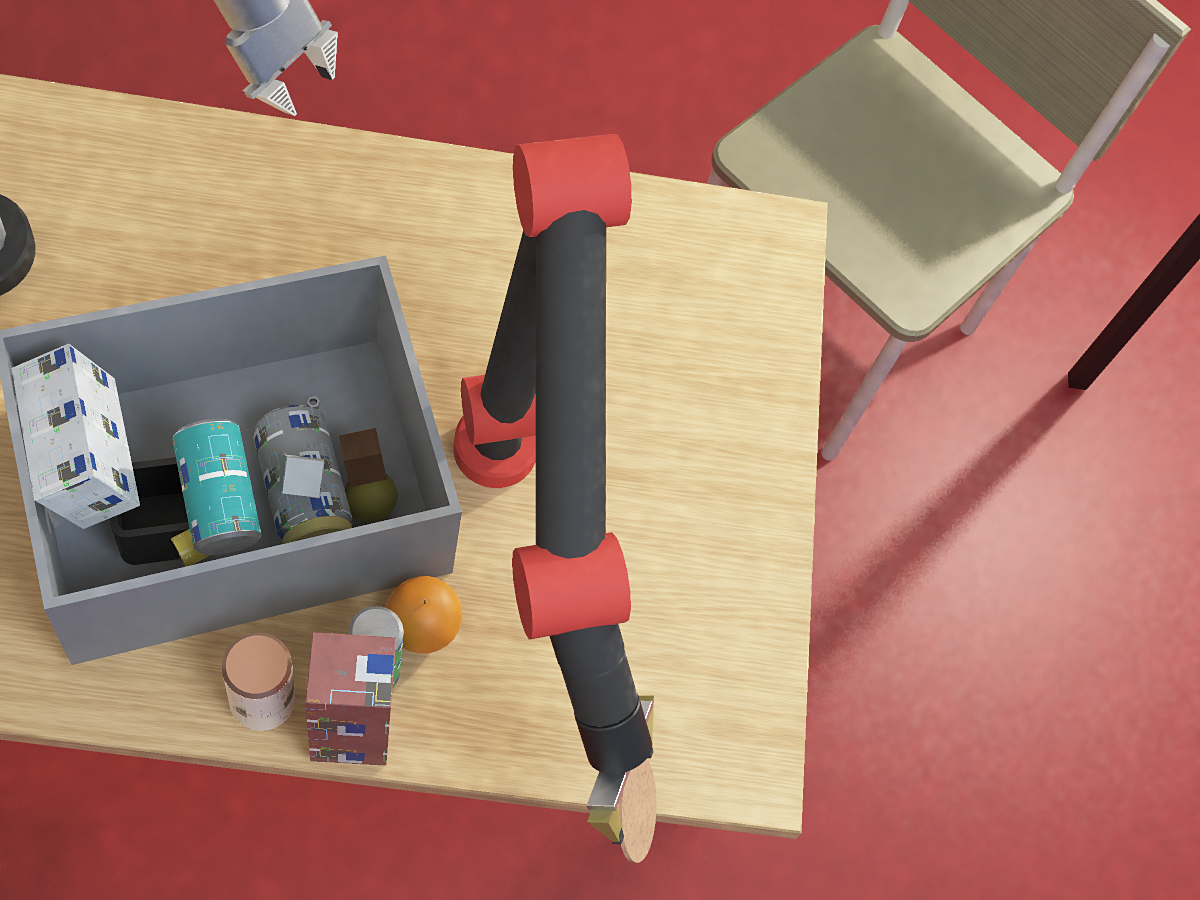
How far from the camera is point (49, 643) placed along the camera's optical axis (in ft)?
5.67

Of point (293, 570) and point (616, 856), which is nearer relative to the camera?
point (293, 570)

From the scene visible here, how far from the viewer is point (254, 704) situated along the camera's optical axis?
162.9 centimetres

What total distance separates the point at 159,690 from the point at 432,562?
0.30 m

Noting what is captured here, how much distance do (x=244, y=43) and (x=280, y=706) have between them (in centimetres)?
65.0

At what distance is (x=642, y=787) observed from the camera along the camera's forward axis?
1.44 m

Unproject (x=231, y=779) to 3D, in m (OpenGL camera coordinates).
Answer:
(-0.554, -0.495, -2.549)

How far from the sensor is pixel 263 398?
6.137ft

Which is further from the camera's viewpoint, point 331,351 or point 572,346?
point 331,351

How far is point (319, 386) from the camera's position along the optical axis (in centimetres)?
188.6

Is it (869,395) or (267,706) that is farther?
(869,395)

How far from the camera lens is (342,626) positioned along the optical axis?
1776 millimetres

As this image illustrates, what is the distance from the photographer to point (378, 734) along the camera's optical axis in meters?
1.61

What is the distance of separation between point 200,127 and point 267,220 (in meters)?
0.15

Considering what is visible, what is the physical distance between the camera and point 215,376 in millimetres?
1874

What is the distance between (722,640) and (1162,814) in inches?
48.88

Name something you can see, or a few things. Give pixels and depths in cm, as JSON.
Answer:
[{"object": "box", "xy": [349, 698], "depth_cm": 153.2}, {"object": "jar", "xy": [302, 441], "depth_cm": 176.6}]

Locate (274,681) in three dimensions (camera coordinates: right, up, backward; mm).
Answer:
(-311, -221, -1618)
